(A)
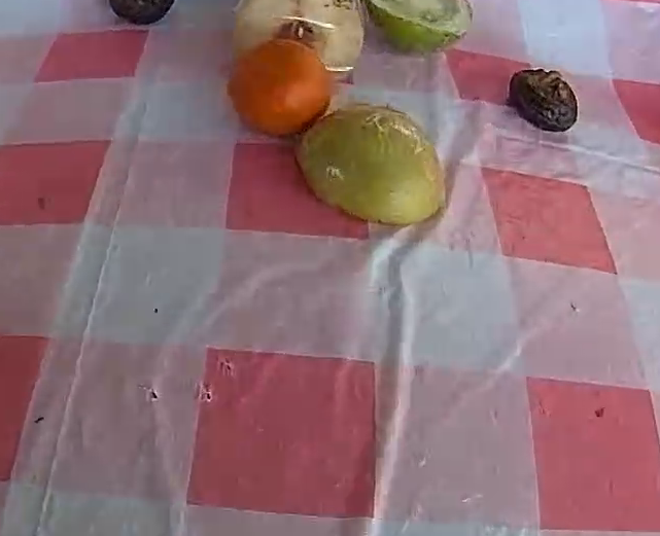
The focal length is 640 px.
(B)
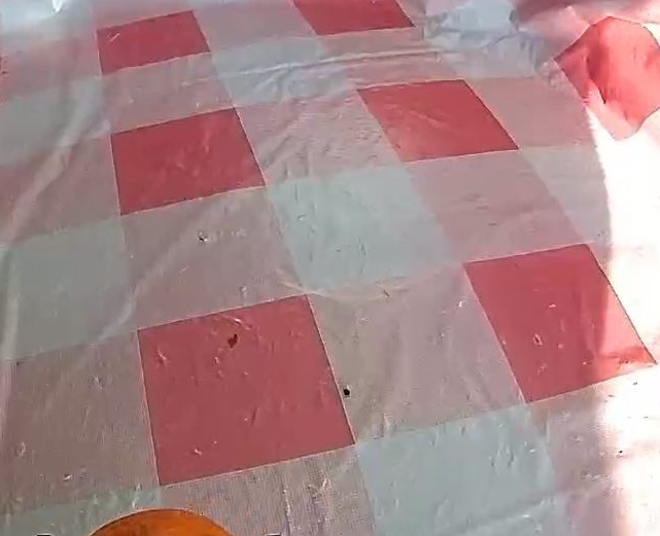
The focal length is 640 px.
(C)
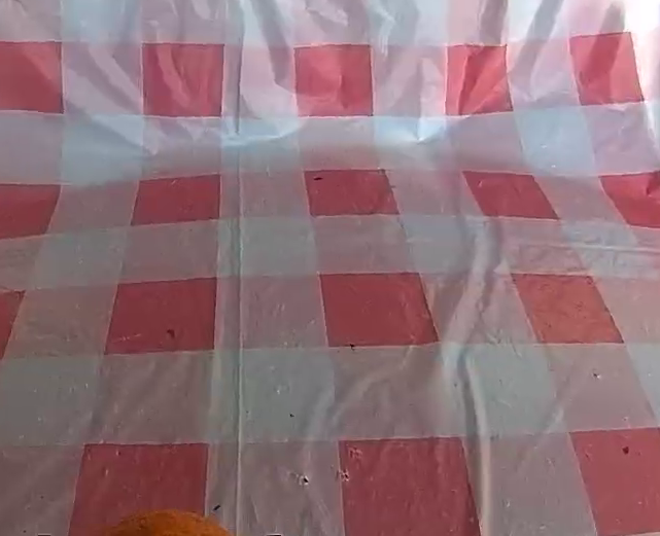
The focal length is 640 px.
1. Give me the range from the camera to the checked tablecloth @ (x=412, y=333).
About 0.331 meters
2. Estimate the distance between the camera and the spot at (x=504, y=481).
About 0.267 meters
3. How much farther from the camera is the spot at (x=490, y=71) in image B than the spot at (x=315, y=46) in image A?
0.060 meters
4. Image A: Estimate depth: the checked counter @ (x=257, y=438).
About 0.191 meters
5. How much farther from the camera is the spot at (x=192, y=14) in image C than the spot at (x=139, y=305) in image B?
0.172 meters
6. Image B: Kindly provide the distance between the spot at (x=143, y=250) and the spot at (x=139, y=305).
About 0.028 meters
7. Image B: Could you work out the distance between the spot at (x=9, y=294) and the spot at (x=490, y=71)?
About 0.289 meters
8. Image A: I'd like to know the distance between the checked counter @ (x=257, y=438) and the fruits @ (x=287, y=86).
About 0.150 meters
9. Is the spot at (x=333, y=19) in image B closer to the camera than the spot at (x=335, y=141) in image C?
Yes
